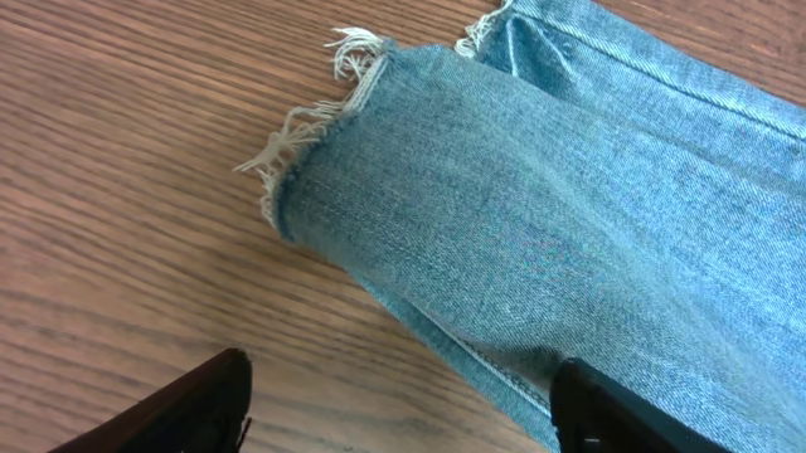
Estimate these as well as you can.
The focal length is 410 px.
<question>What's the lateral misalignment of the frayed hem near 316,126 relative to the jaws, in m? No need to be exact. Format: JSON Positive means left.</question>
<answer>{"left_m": 0.03}</answer>
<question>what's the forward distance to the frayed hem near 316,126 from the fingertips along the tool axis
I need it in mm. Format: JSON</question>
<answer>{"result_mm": 79}</answer>
